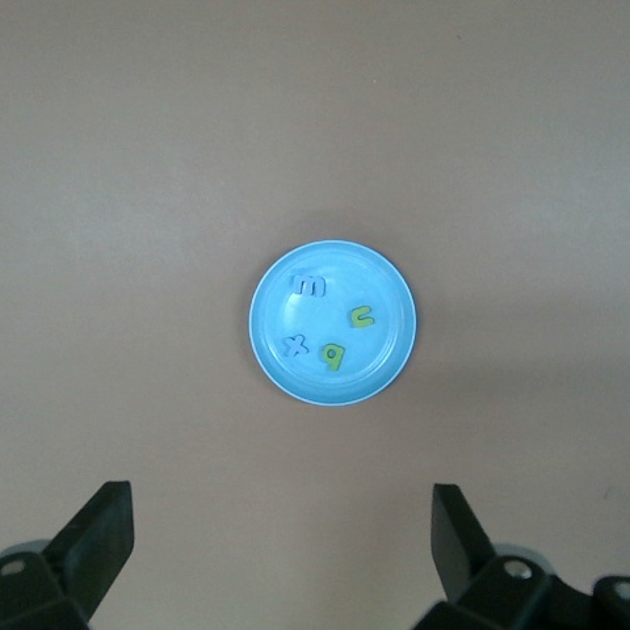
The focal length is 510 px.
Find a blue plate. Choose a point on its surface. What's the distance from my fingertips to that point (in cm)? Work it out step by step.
Where the fingertips would meet: pixel (282, 512), depth ≈ 16.4 cm
Blue plate: pixel (331, 318), depth ≈ 62.9 cm
Forward = object depth - fingertip depth = 62.9 - 16.4 = 46.5 cm
Right of the fingertips ≈ 3.2 cm
Down from the fingertips ≈ -6.5 cm
Total distance = sqrt(forward^2 + right^2 + down^2) = sqrt(46.5^2 + 3.2^2 + (-6.5)^2) = 47.1 cm
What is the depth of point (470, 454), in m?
0.65
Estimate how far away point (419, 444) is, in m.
0.65
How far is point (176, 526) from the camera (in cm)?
66.3
